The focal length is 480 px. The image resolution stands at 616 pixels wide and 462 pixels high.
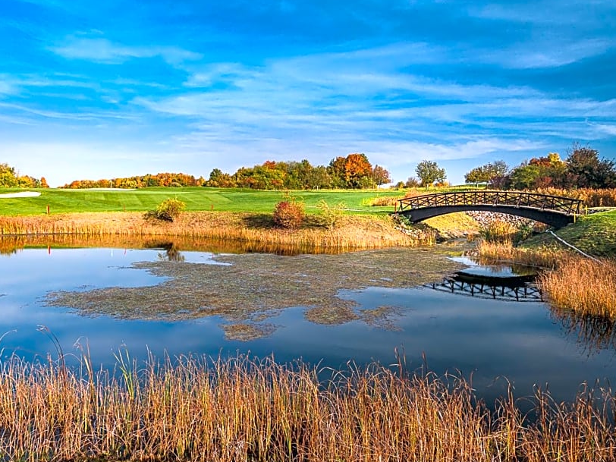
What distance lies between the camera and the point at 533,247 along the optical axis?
30023 millimetres

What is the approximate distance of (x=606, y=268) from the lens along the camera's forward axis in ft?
64.9

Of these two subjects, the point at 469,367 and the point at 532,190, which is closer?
the point at 469,367

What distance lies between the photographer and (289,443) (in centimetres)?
733

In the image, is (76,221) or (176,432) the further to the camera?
(76,221)

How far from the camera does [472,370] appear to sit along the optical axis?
11753 millimetres

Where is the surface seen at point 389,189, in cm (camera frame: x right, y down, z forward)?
(1327, -681, 7969)

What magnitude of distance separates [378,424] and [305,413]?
1358 mm

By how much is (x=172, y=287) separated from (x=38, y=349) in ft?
26.2

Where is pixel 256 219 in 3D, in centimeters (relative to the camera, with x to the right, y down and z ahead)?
(-459, -100, 4241)

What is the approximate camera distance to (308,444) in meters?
7.71

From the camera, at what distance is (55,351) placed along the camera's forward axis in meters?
12.6

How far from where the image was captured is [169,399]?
8.28 meters

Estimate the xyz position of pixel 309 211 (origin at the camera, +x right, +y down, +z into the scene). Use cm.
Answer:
(8, -179, 4400)

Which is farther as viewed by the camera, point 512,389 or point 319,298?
point 319,298

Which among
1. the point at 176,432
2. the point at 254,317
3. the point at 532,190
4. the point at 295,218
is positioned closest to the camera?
the point at 176,432

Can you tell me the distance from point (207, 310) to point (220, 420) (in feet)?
31.0

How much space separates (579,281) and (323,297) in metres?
9.25

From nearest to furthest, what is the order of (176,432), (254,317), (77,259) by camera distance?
(176,432), (254,317), (77,259)

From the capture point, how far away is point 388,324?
15.5 m

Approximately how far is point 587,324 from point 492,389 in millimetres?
6910

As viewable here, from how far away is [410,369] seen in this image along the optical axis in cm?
1181

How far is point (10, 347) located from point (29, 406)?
573 cm
